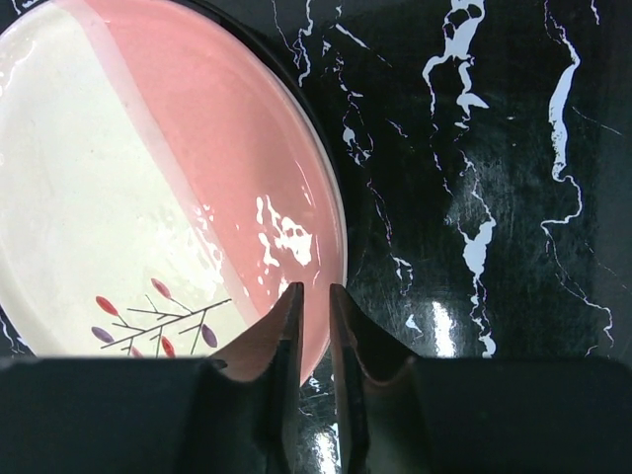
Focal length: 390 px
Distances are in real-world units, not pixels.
What is the distance between pixel [139, 51] and pixel [195, 32], measured point to point?
28 mm
please estimate depth for pixel [139, 51]
149 mm
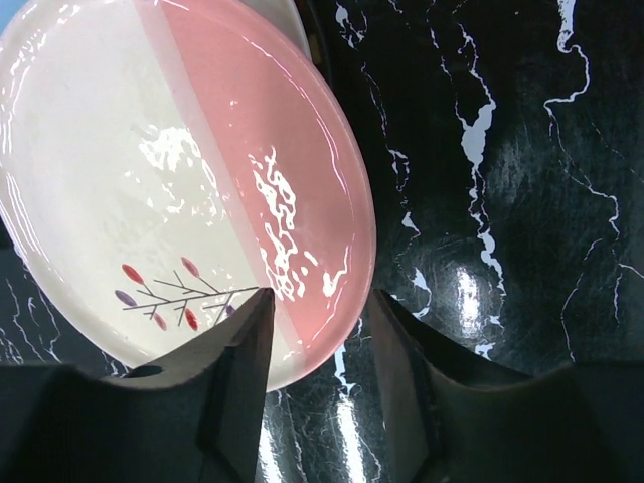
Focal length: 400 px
What is the distance between pixel [466, 185] and pixel [574, 39], measured point to point?
73 mm
please estimate depth for pixel [341, 399]
263 mm
